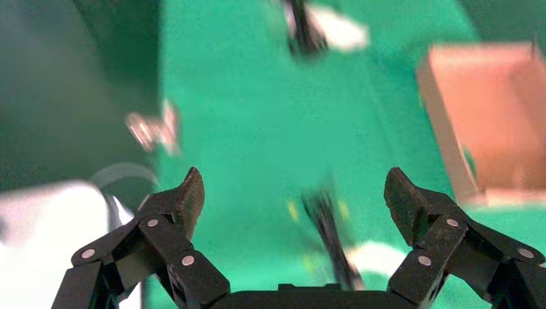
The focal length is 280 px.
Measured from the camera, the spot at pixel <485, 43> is 537 mm away.
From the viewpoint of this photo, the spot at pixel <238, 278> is 325 mm away.
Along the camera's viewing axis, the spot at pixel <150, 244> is 91 mm out.
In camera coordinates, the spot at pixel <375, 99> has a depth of 450 mm.
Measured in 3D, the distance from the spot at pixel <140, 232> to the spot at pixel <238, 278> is 253 mm.
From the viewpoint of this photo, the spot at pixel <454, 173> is 390 mm away.
